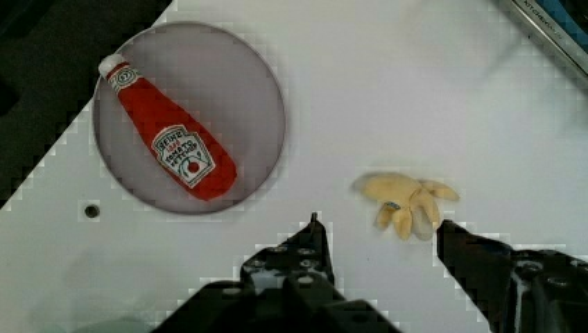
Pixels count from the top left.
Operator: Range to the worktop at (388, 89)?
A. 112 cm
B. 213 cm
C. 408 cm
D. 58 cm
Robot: D. 58 cm
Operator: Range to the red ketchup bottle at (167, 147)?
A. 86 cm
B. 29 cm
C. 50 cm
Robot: C. 50 cm
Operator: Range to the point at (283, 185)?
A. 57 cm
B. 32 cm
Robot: A. 57 cm
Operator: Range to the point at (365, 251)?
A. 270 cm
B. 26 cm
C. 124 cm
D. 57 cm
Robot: D. 57 cm
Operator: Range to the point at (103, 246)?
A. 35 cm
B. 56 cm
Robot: B. 56 cm
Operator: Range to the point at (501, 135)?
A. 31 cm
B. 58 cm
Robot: B. 58 cm
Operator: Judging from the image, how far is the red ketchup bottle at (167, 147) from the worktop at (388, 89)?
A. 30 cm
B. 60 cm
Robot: A. 30 cm
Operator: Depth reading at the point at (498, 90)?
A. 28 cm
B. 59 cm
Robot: B. 59 cm
